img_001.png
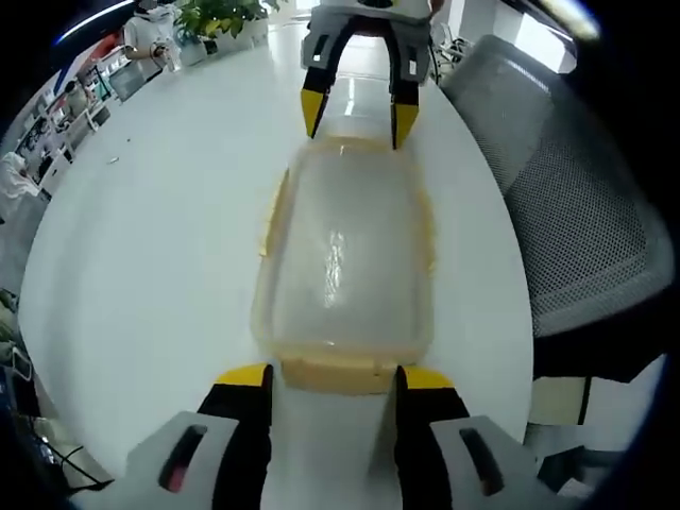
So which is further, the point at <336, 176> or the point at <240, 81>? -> the point at <240, 81>
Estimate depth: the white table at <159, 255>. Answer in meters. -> 0.151 meters
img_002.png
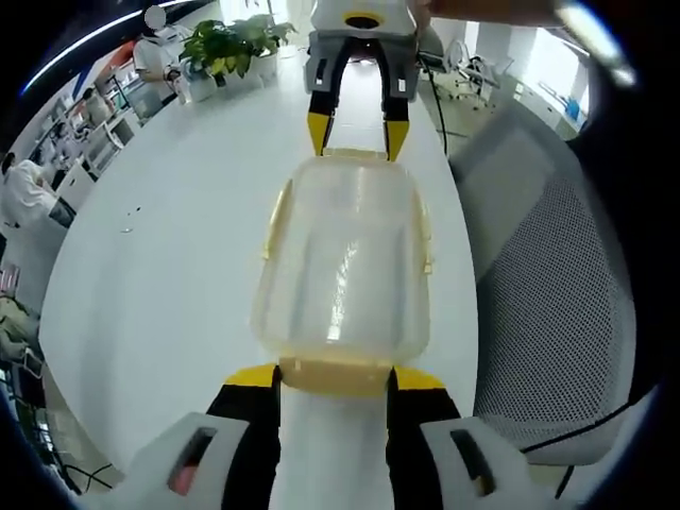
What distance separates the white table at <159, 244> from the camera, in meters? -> 0.278 meters
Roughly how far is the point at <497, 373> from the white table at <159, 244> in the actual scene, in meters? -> 0.497 meters
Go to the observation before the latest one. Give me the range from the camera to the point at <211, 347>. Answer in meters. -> 0.126 meters
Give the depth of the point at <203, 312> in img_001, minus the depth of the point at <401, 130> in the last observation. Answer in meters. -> -0.036 meters
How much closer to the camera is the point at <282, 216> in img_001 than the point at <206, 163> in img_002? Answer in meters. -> 0.197 meters
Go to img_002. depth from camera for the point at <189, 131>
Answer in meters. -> 0.454 meters
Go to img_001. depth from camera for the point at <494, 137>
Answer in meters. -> 0.225 meters
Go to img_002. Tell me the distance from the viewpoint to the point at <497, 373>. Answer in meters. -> 0.181 meters
